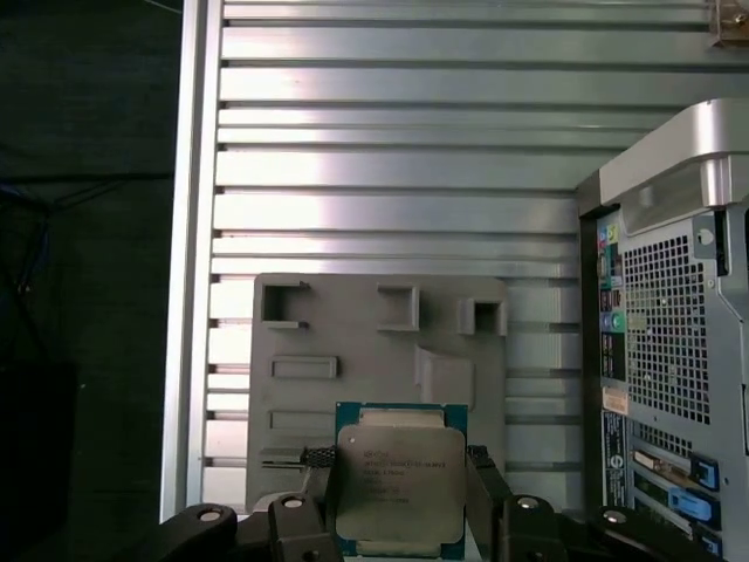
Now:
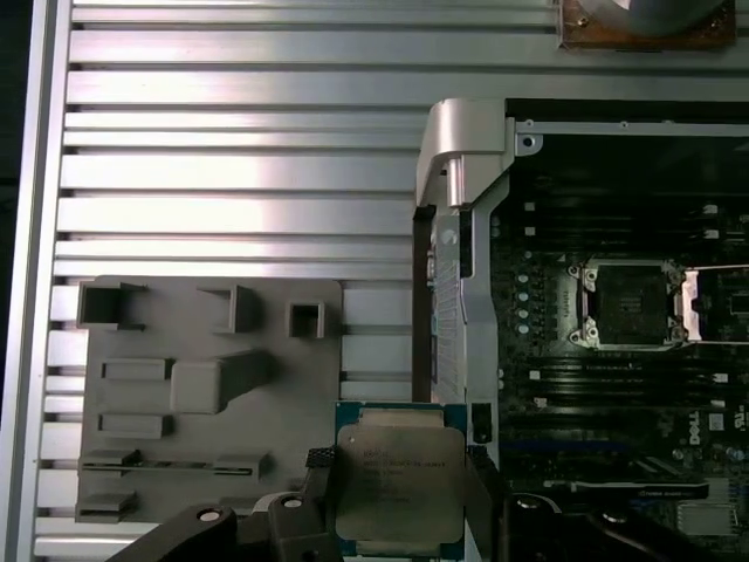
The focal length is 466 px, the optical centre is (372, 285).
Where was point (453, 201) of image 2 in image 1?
[711, 202]
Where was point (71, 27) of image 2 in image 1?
[223, 24]
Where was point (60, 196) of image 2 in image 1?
[215, 193]
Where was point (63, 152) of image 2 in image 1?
[217, 149]
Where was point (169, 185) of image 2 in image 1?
[326, 182]
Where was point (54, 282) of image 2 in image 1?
[212, 280]
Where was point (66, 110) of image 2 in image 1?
[219, 107]
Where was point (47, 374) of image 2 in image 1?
[208, 371]
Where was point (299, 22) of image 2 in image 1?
[451, 20]
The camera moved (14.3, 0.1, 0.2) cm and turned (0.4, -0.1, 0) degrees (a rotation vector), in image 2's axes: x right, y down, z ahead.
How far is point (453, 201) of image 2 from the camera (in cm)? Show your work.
Match in image 1: (711, 202)
Lens distortion: small
With the camera's turn undone = (711, 202) rotated by (-0.4, 0.1, 0) degrees = (712, 205)
Disparity in x = 712 - 453 = 259 px
Pixels from centre = 712 - 372 = 340 px
Depth = (focal length * move right - pixels from centre * move ahead) / disparity = (466 * 14.3 - 340 * 0.2) / 259 = (6663.8 - 68) / 259 = 6595.8 / 259 = 25.5 cm
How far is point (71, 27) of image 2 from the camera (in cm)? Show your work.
Match in image 1: (223, 24)
Lens distortion: small
With the camera's turn undone = (223, 24) rotated by (-0.4, 0.1, 0) degrees = (224, 28)
Disparity in x = 224 - 71 = 153 px
Pixels from centre = 224 - 372 = -148 px
Depth = (focal length * move right - pixels from centre * move ahead) / disparity = (466 * 14.3 - (-148) * 0.2) / 153 = (6663.8 - (-29.6)) / 153 = 6693.4 / 153 = 43.7 cm
